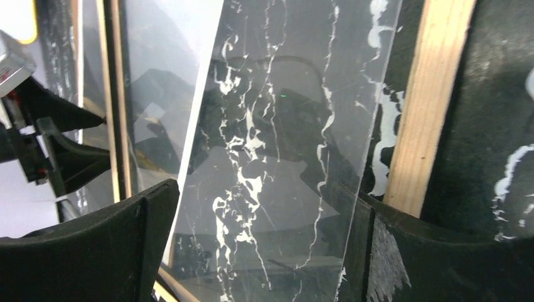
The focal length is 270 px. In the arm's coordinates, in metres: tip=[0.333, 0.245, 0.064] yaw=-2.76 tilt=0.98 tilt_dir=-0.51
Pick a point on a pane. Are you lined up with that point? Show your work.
Pane: pixel (275, 155)
Where the gripper would land, going straight down: (303, 171)
Gap right in the picture ≈ -0.024 m
Gap up in the picture ≈ 0.008 m
Picture right, in the arm's axes = (cos(yaw), sin(yaw)) = (cos(-2.76), sin(-2.76)) = (-0.928, -0.372)
Picture up, in the arm's axes = (-sin(yaw), cos(yaw)) = (0.372, -0.928)
Move = gap right × picture right + gap up × picture up = -0.024 × (-0.928, -0.372) + 0.008 × (0.372, -0.928) = (0.025, 0.002) m
New position = tip + move = (0.333, 0.245) + (0.025, 0.002) = (0.358, 0.247) m
Length of the move = √(0.025² + 0.002²) = 0.025 m
Lined up (within 0.02 m)? 0.025 ≥ 0.02, so no
